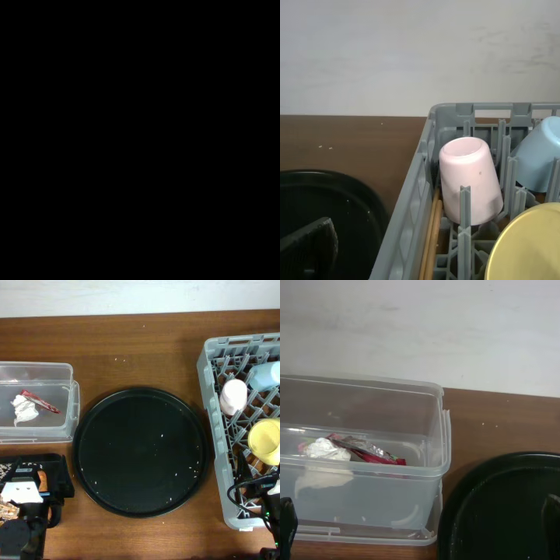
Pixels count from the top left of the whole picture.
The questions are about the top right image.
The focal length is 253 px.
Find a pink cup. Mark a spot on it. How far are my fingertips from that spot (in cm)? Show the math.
Where the fingertips would meet: at (453, 232), depth: about 9.5 cm
Pink cup: at (469, 179), depth: about 27.2 cm
Ahead = object depth - fingertip depth = 27.2 - 9.5 = 17.7 cm
Right of the fingertips: about 1.6 cm
Down from the fingertips: about 0.8 cm
Total distance = sqrt(ahead^2 + right^2 + down^2) = sqrt(17.7^2 + 1.6^2 + 0.8^2) = 17.8 cm
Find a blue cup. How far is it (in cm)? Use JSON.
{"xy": [549, 151], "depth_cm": 30.3}
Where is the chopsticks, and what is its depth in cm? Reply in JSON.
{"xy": [433, 233], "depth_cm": 28.5}
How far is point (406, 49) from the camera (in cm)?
57.6
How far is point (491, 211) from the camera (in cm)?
29.6
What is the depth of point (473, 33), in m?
0.55
